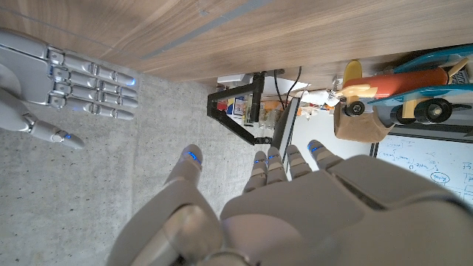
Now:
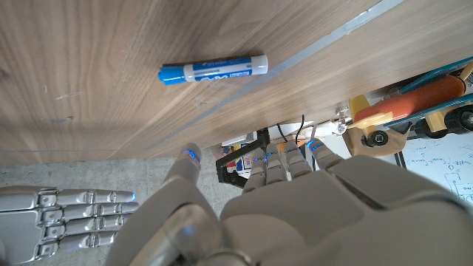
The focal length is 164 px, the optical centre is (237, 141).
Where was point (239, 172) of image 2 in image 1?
[229, 115]
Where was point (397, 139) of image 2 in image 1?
[378, 128]
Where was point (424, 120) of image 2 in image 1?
[401, 106]
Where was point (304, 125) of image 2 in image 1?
[301, 87]
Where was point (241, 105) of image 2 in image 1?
[242, 28]
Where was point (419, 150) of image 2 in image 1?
[393, 146]
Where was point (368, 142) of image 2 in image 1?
[347, 111]
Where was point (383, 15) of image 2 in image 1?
out of view
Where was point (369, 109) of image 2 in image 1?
[360, 80]
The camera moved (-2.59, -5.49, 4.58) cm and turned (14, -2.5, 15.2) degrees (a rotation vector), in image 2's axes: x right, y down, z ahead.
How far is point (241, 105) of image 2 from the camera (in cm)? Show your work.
Same point in image 1: (242, 28)
Lens distortion: small, but non-square pixels can throw off triangulation
Depth by eye ≈ 32.3 cm
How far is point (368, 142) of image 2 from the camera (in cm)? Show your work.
Same point in image 1: (347, 111)
Lens distortion: small
With the camera's turn undone = (347, 111) rotated by (-14, 2.5, -15.2) degrees = (347, 122)
Parallax in x = 347 - 368 = -21 px
Pixels from centre = 347 - 237 = 110 px
Depth = (focal length * move right - pixels from centre * move ahead) / parallax = (164 * (-2.59) - 110 * 4.58) / (-21) = (-424.76 - 503.8) / (-21) = -928.56 / (-21) = 44.2 cm
